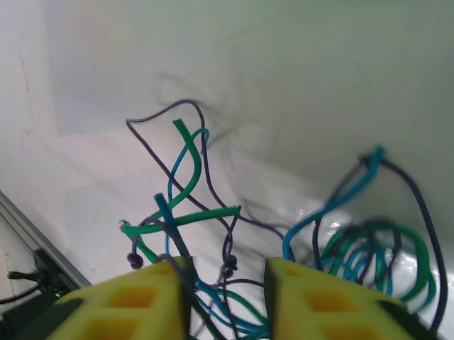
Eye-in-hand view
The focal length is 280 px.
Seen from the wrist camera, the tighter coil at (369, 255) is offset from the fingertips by 5.4 cm right.
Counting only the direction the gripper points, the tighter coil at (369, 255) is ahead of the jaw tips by 1.2 cm.
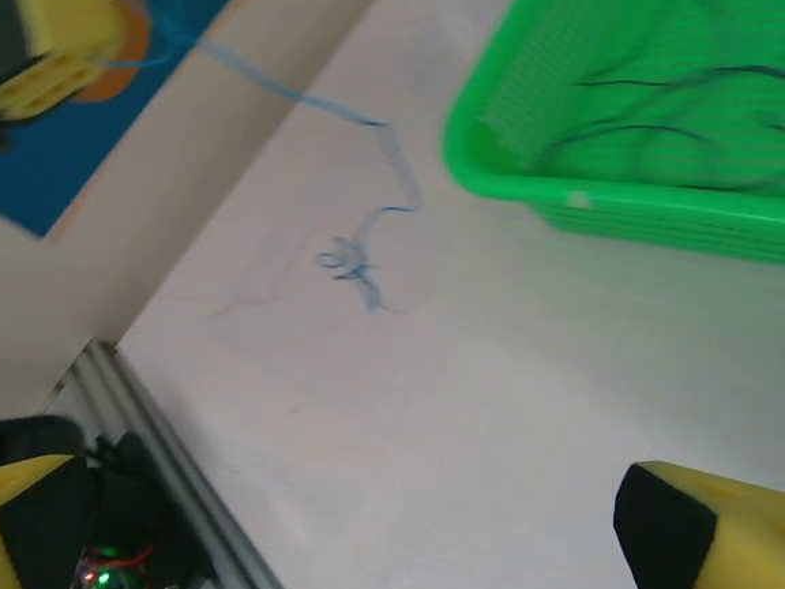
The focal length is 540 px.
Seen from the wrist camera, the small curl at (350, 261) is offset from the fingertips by 0.1 cm left.
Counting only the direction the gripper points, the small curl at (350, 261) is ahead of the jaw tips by 38.0 cm.
